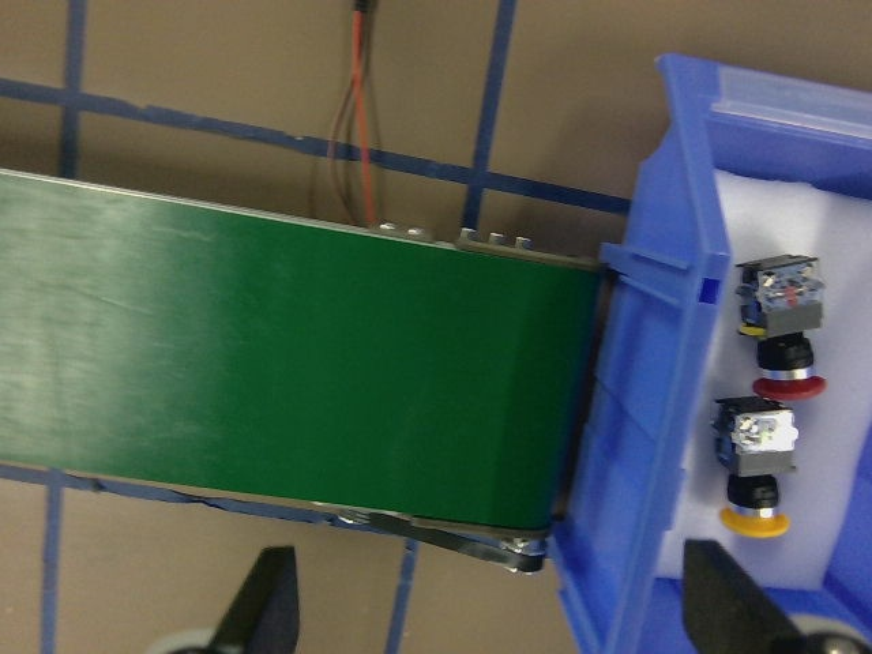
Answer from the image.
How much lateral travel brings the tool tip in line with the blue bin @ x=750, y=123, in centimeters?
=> 14.2 centimeters to the right.
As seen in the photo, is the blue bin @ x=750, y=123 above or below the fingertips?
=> Above.
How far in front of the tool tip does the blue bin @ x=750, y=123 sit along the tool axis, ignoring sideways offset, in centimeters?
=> About 17.2 centimeters.
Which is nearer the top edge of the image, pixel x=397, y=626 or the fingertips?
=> The fingertips.
